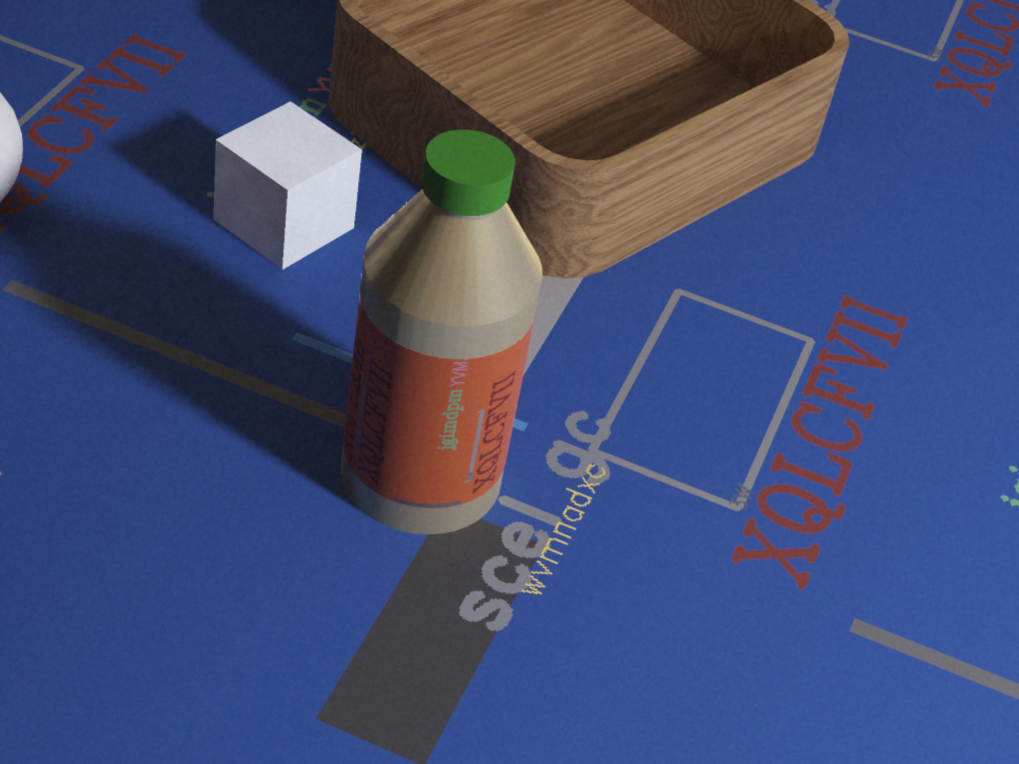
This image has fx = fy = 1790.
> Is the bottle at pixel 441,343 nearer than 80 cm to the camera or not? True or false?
true
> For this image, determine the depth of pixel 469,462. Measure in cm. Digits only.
66.0
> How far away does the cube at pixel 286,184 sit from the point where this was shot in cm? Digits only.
75.1
